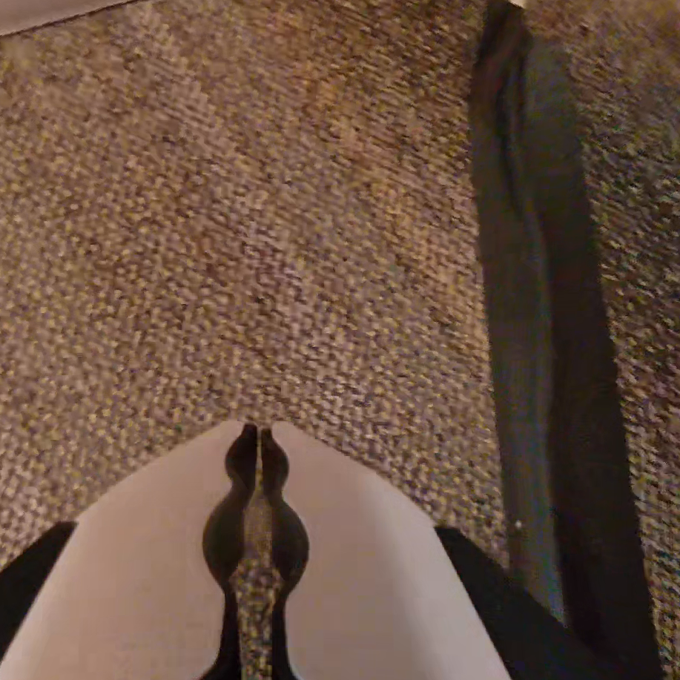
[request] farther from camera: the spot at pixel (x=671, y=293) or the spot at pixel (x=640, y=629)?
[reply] spot at pixel (x=671, y=293)
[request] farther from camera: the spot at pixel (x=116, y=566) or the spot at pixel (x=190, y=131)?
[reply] spot at pixel (x=190, y=131)
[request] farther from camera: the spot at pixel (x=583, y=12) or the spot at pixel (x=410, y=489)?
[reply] spot at pixel (x=583, y=12)
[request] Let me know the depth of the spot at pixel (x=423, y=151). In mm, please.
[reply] 439
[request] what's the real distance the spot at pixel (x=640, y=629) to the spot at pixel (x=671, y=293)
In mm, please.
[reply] 215
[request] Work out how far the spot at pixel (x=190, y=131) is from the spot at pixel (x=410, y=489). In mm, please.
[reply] 263
